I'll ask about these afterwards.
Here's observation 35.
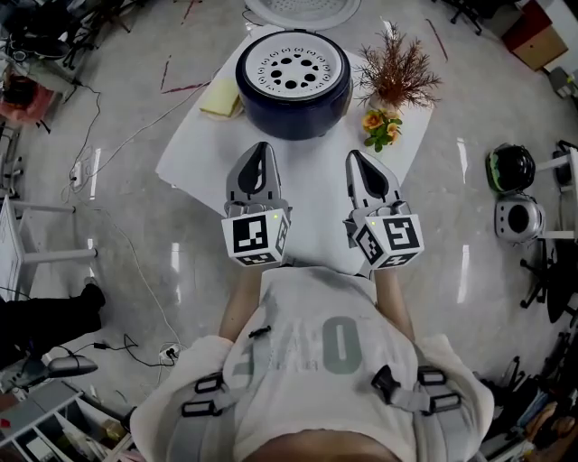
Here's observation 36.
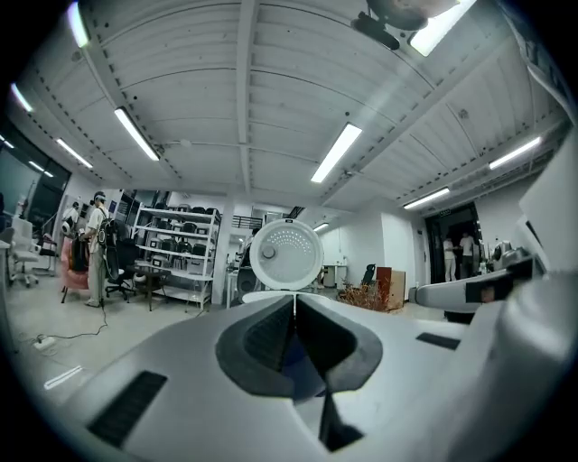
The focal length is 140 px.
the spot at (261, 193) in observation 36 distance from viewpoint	3.39 m
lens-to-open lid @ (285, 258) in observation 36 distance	0.49 m
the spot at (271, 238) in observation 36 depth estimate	0.50 m
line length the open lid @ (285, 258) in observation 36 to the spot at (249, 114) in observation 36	2.01 m
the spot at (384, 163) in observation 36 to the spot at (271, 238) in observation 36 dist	2.71 m
